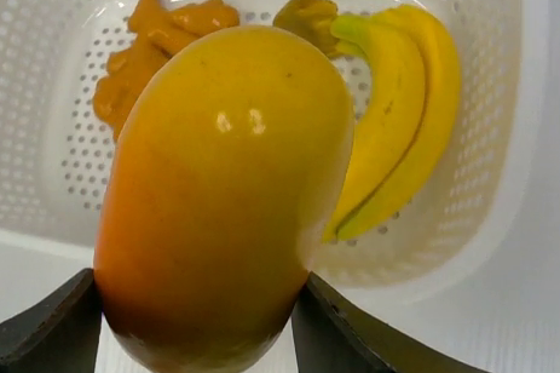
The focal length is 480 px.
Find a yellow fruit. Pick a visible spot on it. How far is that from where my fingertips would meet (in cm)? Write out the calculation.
Where the fingertips would meet: at (198, 280), depth ≈ 14.9 cm
Yellow fruit: at (232, 148), depth ≈ 9.4 cm
Forward = object depth - fingertip depth = 9.4 - 14.9 = -5.5 cm
Right of the fingertips ≈ 0.8 cm
Down from the fingertips ≈ -3.4 cm
Total distance = √(forward² + right² + down²) = √((-5.5)² + 0.8² + (-3.4)²) = 6.5 cm
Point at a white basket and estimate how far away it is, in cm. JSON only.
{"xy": [26, 150], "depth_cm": 37.4}
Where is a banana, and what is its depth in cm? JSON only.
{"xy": [386, 130], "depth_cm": 24.2}
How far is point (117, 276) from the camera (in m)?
0.120
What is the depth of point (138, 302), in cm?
11.8
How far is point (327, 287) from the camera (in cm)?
12.4
